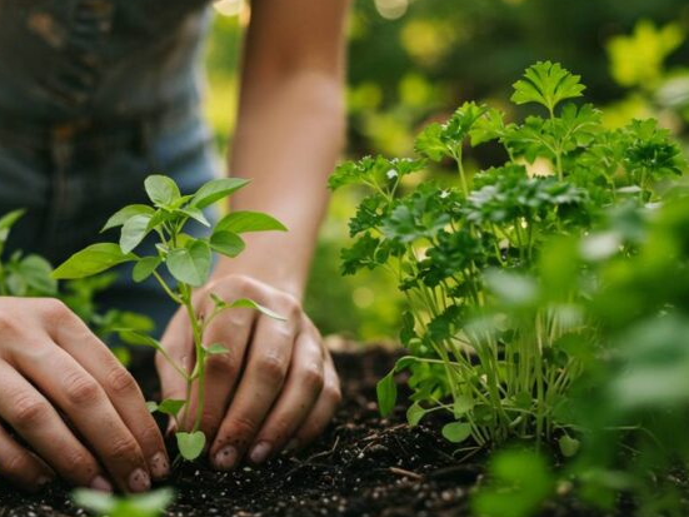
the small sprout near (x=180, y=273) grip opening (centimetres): 12
